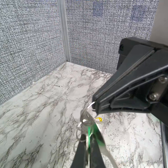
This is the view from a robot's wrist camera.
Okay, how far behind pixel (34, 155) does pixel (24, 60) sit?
Around 26.1cm.
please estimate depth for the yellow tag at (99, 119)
Around 40.8cm.
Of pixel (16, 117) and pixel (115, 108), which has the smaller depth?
Pixel (115, 108).
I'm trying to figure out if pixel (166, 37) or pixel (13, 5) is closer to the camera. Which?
Pixel (166, 37).
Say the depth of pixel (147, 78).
Around 8.0cm.
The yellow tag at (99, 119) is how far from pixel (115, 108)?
Around 34.2cm.
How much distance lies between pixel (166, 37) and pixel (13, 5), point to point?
Around 63.2cm.
